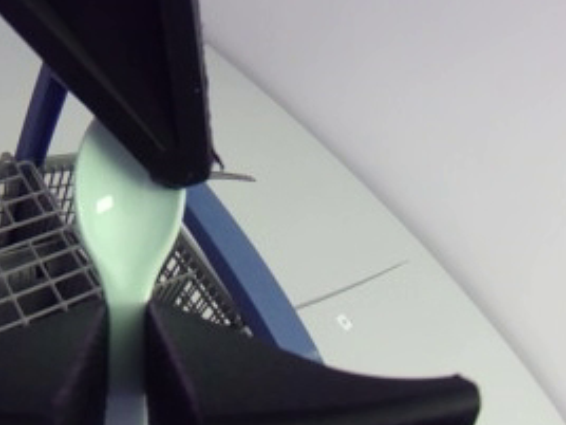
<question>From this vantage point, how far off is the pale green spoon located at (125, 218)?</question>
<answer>100 millimeters</answer>
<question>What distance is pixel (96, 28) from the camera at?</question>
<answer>81 millimeters</answer>
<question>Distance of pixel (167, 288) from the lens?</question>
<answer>297 millimeters</answer>
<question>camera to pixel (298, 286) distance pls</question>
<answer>517 millimeters</answer>
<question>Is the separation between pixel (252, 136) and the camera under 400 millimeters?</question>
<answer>no</answer>
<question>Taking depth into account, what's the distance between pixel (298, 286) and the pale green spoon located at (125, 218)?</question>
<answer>427 millimeters</answer>
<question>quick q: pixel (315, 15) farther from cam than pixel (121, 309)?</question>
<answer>yes</answer>
